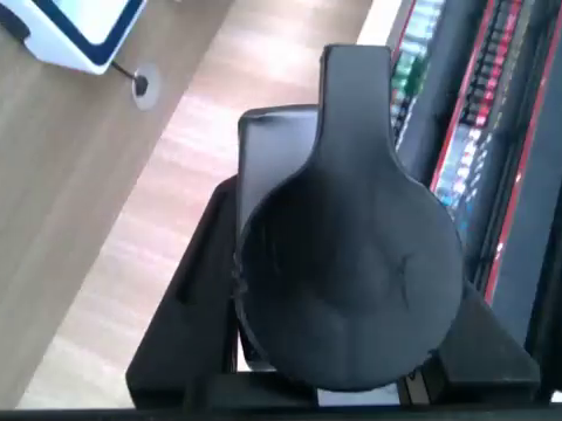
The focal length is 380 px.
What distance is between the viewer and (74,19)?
27.1 cm

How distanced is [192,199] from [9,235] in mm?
200

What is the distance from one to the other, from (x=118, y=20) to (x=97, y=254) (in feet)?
0.957

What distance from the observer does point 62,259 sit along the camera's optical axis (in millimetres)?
418

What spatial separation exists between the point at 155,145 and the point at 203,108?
0.269 ft

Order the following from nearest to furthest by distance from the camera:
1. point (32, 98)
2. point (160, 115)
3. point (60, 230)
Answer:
point (32, 98), point (60, 230), point (160, 115)

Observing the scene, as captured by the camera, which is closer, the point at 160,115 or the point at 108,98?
the point at 108,98

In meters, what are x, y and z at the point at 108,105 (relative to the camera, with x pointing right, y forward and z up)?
(-0.185, 0.403, 0.113)

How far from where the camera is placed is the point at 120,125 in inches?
17.00

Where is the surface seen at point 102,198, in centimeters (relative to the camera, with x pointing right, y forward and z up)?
(-21.2, 44.7, 1.5)

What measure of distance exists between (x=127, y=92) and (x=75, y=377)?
0.332m

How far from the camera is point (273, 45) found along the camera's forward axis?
53.0 cm

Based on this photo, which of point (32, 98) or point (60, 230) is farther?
point (60, 230)

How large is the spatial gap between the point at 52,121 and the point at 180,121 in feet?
0.633

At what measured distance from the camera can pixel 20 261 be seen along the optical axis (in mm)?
362

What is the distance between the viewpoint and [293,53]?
0.523 metres

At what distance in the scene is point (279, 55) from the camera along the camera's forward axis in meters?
0.524

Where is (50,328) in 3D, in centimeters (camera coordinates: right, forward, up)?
(-27.0, 43.8, -13.8)

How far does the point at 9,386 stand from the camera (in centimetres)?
40.7

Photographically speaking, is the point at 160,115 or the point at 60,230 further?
the point at 160,115

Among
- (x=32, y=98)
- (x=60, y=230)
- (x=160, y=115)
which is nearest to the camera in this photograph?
(x=32, y=98)

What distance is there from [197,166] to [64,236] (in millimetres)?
175

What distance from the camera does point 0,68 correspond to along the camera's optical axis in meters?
0.280
